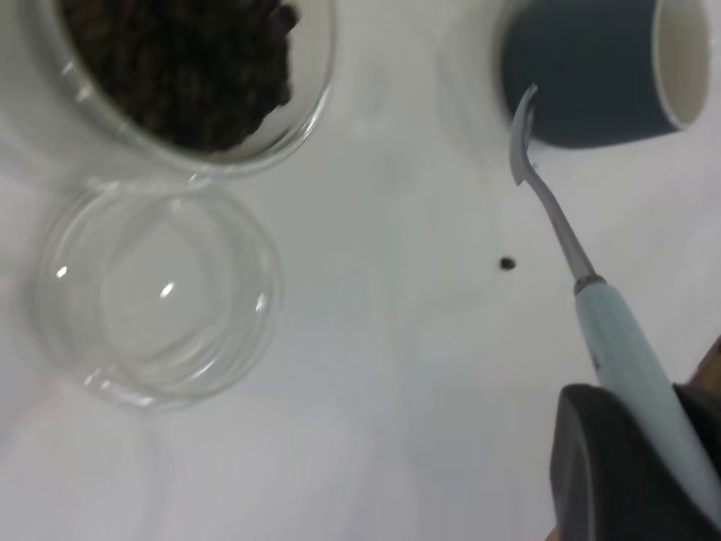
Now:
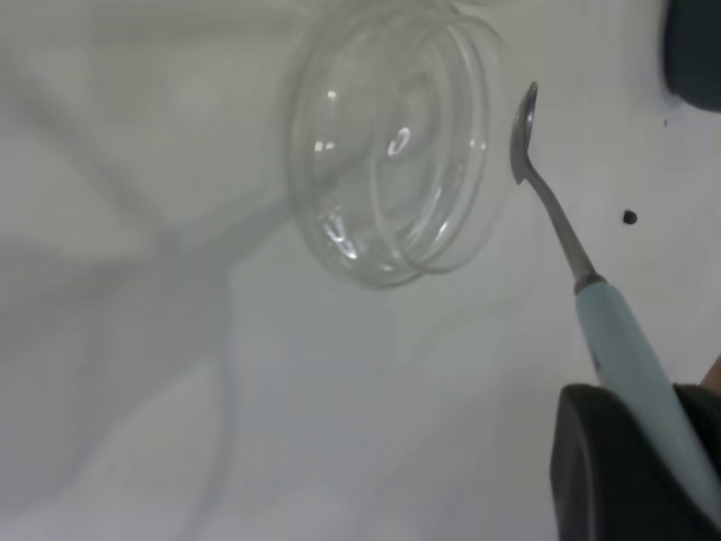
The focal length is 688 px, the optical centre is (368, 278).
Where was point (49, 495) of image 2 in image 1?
out of view
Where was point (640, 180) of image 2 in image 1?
[514, 225]
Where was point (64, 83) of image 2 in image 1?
out of view
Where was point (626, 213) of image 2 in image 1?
[503, 260]
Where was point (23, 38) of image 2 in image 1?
out of view
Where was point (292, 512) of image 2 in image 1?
out of view
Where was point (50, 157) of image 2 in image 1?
out of view
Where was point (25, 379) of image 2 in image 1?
out of view
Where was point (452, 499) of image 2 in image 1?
out of view
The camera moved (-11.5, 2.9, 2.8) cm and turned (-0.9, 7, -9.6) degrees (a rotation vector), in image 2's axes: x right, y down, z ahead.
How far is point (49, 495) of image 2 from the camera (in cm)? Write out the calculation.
In image 1: out of view, so can't triangulate
Depth by eye ≈ 15.6 cm
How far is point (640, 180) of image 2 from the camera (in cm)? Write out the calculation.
In image 1: (514, 225)
Lens distortion: small
Without the rotation = (514, 225) rotated by (0.9, -7, 9.6) degrees = (436, 233)
Shift in x = 436 − 640 = -204 px
Pixels from centre = 436 − 368 = 68 px
Depth = (focal length × move right − pixels from centre × move ahead) / shift = (688 × (-11.5) − 68 × 2.8) / (-204) = (-7912 − 190.4) / (-204) = -8102.4 / (-204) = 39.7 cm
